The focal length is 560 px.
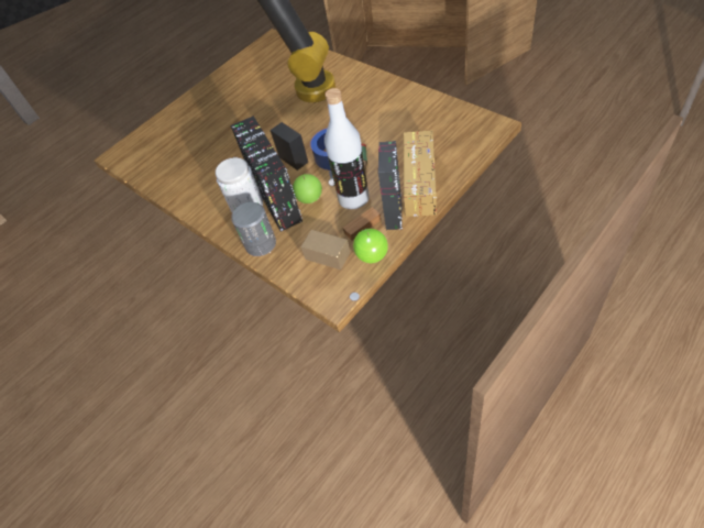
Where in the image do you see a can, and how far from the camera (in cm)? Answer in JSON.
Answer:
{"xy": [253, 229], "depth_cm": 118.8}

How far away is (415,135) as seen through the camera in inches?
52.14

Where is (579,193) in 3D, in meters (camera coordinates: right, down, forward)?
(0.922, -0.288, 2.256)

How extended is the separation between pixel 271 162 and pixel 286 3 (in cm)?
47.8

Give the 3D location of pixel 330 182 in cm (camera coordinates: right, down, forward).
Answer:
(-5.3, -20.2, 137.0)

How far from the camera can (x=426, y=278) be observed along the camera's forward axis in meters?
2.115

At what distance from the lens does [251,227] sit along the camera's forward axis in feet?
3.874

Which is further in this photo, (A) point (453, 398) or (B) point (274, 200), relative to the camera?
(A) point (453, 398)

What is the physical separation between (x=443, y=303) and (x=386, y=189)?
0.975 m

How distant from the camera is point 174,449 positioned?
1855 millimetres

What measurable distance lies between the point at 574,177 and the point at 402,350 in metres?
1.060

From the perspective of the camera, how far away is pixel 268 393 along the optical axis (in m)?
1.927

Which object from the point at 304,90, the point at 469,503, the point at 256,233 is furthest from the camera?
the point at 304,90

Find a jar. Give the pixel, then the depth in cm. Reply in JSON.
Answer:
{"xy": [238, 183], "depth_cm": 125.3}

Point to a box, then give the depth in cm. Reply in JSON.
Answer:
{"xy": [326, 249], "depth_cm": 119.0}

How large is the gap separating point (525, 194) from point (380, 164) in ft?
4.401

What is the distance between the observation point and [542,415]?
5.752 feet

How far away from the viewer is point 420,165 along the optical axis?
4.147 ft

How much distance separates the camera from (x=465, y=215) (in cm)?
227.0

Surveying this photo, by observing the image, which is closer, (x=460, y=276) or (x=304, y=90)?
(x=304, y=90)
